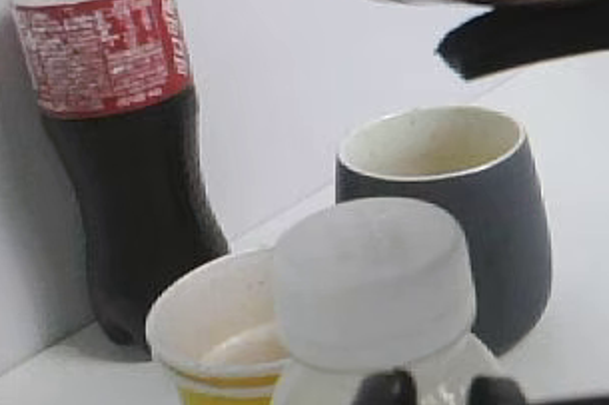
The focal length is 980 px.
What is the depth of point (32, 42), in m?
0.37
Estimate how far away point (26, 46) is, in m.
0.37
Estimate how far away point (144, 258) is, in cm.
40.5
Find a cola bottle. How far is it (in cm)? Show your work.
Location: (108, 56)
Opposite edges: (27, 68), (182, 29)
Size in the image = √((182 − 27)² + (68 − 29)²) = 160 px
Actual size ≈ 6.0 cm
Depth = focal length × actual size ÷ size in the image = 980 × 6.0 ÷ 160 = 36.8 cm
